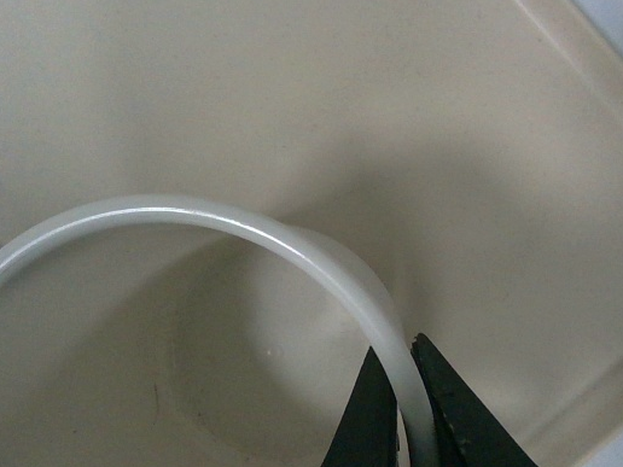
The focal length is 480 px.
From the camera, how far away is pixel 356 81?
17.5 centimetres

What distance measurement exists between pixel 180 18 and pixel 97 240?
0.409 ft

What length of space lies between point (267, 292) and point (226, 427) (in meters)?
0.046

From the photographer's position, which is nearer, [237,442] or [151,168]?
[237,442]

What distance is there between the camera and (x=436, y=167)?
0.172 m

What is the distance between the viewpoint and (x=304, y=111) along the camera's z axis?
6.93 inches

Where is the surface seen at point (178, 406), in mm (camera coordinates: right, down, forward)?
(-43, 55, 156)

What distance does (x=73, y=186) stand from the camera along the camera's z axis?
18.5cm

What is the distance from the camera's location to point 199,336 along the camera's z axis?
0.530 feet

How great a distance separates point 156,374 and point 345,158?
96 millimetres

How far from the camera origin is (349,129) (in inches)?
6.87

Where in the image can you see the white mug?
(197, 223)

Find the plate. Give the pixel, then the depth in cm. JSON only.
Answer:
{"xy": [535, 184], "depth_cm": 16.9}

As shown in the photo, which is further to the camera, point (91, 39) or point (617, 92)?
point (91, 39)

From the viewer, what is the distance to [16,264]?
0.082m

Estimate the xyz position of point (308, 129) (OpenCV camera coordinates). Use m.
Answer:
(-0.001, -0.038, 0.176)

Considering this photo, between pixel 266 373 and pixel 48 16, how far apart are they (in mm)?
156

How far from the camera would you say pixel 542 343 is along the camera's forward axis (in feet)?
0.557
